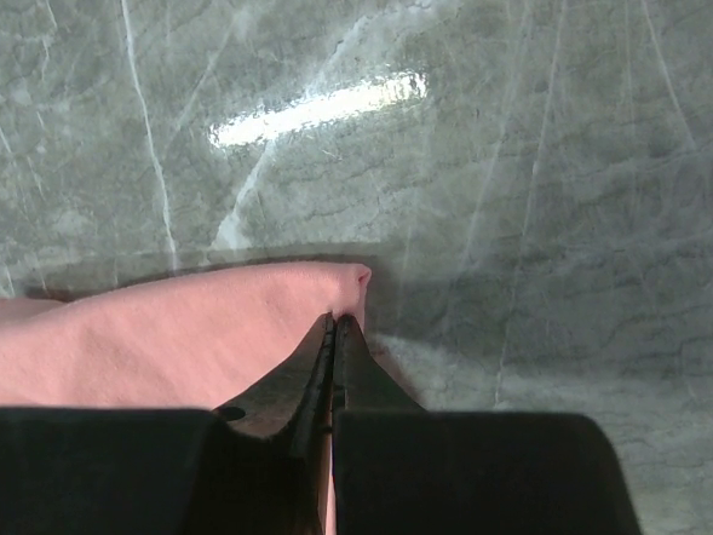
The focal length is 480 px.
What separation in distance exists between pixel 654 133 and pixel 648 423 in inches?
3.14

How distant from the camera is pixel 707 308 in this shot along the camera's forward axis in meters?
0.116

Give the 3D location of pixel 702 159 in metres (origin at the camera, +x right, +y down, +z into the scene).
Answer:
(0.077, -0.024, 0.104)

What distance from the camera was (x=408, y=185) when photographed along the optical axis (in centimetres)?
13.2

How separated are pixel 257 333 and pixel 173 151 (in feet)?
0.225

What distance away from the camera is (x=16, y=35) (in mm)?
162

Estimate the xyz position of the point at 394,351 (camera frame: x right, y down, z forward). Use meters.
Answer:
(0.012, 0.027, 0.155)

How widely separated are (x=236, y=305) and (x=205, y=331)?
0.021 meters

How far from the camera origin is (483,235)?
12.9 cm

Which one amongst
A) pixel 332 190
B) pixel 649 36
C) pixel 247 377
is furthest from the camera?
pixel 247 377

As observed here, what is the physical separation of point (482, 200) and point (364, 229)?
0.035m

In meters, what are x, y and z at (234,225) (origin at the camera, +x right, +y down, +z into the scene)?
(-0.041, -0.014, 0.159)

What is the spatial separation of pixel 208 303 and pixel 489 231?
0.103m

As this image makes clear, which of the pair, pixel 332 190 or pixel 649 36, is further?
pixel 332 190

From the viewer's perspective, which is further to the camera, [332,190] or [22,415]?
[332,190]

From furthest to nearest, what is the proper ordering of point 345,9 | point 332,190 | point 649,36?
point 332,190 → point 345,9 → point 649,36

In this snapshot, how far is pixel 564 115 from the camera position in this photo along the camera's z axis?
4.37 inches

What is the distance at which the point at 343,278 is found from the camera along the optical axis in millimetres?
147

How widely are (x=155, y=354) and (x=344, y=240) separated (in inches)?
4.08

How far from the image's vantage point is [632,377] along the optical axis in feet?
0.423

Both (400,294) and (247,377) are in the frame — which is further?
(247,377)

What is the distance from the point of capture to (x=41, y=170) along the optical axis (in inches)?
7.20

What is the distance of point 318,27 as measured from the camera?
12.4cm
